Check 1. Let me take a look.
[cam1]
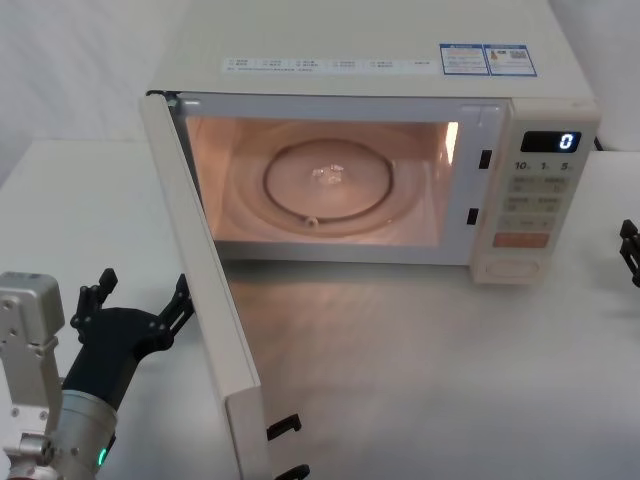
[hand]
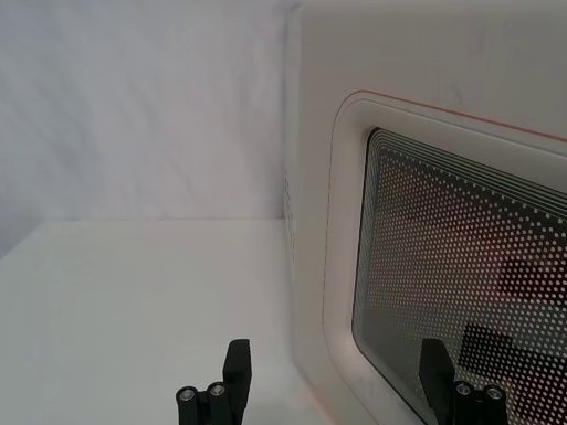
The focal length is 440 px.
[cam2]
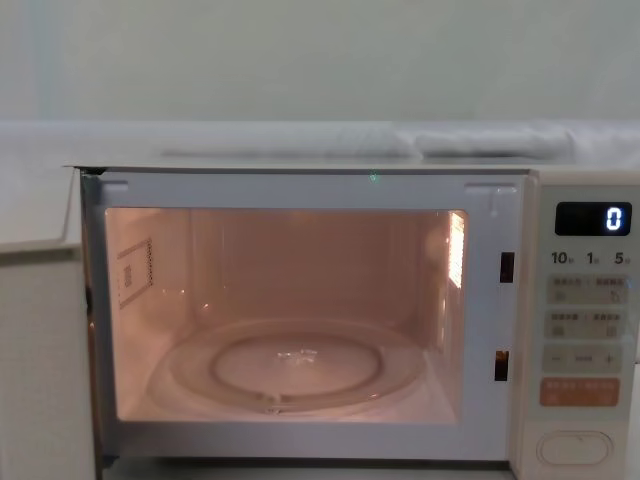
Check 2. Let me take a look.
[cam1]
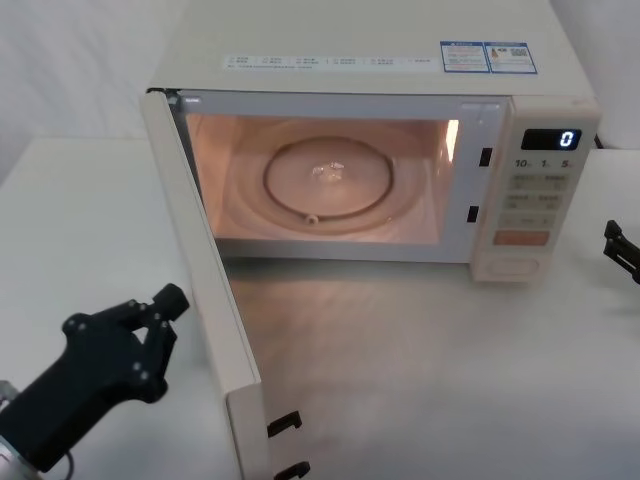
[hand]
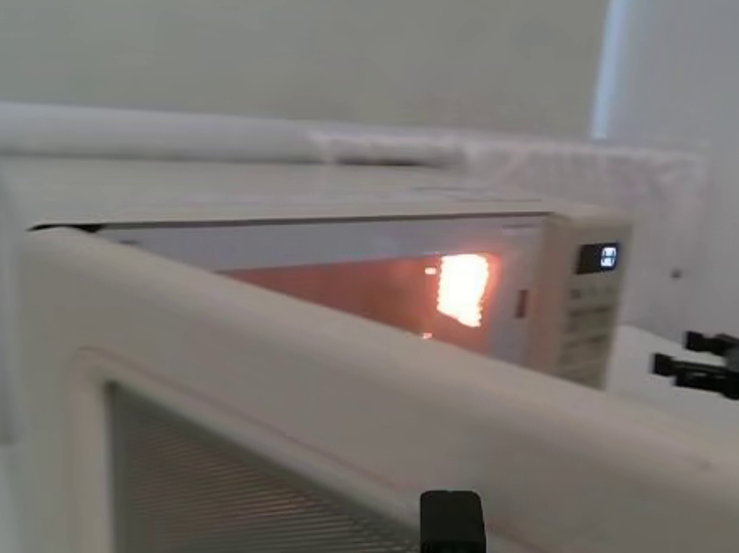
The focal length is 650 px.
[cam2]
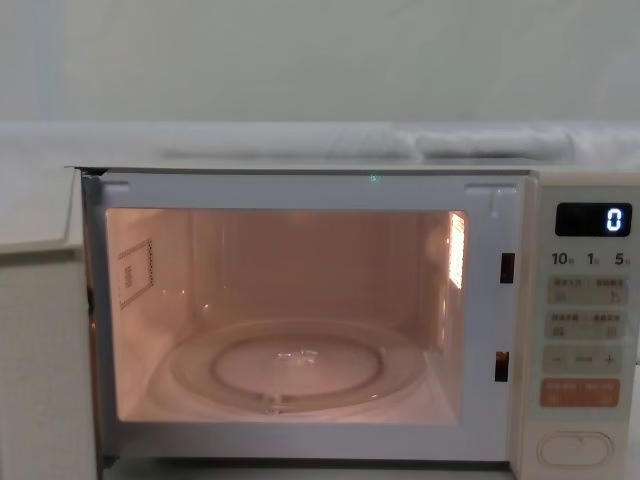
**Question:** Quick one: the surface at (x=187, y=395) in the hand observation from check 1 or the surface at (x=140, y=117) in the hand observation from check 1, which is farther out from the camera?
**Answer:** The surface at (x=140, y=117) in the hand observation from check 1.

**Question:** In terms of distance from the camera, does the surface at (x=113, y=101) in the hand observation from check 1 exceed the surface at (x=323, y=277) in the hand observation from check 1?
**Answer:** Yes.

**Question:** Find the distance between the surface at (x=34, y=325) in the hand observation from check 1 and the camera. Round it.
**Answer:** 37cm.

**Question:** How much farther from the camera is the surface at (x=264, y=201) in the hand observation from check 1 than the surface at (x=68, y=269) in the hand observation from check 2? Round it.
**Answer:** 30cm.

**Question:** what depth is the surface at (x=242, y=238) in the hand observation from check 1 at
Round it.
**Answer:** 52cm.

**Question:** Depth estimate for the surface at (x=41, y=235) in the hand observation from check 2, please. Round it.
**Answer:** 29cm.

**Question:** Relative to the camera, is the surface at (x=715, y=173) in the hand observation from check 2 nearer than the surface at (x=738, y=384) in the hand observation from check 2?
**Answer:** No.

